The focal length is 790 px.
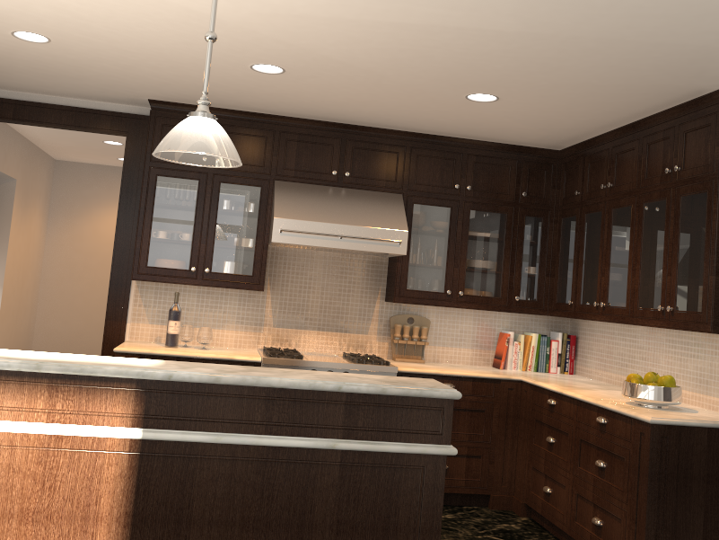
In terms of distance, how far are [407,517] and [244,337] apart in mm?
3348

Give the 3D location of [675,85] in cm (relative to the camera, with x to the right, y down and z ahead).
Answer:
(163, -95, 404)

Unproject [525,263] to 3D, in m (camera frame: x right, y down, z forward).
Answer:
(1.24, -0.05, 5.92)

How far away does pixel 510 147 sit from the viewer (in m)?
5.90

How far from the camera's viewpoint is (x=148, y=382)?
2.52 m

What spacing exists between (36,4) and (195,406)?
2.23 metres

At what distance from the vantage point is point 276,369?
2825 mm

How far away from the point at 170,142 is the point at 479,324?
153 inches

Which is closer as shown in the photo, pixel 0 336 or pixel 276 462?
pixel 276 462

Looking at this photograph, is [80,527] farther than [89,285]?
No

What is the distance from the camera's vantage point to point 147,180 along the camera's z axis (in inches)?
214

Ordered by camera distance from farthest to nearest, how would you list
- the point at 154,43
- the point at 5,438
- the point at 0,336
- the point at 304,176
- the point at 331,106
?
1. the point at 0,336
2. the point at 304,176
3. the point at 331,106
4. the point at 154,43
5. the point at 5,438

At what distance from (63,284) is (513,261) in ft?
17.9

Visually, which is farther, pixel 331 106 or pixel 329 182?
pixel 329 182

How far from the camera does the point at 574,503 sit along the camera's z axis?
467cm

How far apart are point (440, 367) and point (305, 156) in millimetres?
1792

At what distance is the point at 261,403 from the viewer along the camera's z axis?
259cm

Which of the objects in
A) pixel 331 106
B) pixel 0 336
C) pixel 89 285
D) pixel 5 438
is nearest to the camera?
pixel 5 438

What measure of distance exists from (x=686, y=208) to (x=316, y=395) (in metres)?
2.66

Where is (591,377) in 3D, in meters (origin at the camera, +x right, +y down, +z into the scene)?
(1.70, 0.79, 5.85)

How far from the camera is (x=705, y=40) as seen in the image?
3344 mm

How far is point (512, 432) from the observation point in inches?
219

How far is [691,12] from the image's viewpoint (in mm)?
3040
